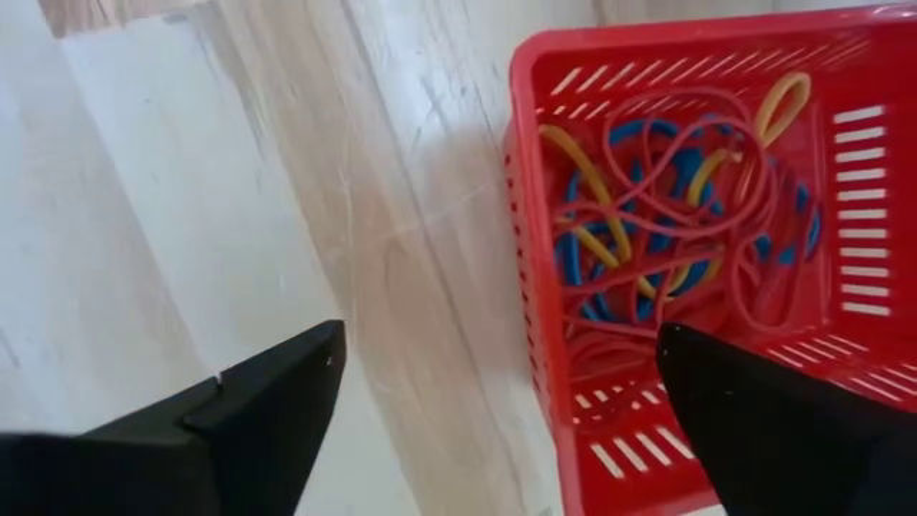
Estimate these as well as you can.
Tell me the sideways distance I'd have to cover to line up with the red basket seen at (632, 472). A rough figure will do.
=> 4 centimeters to the right
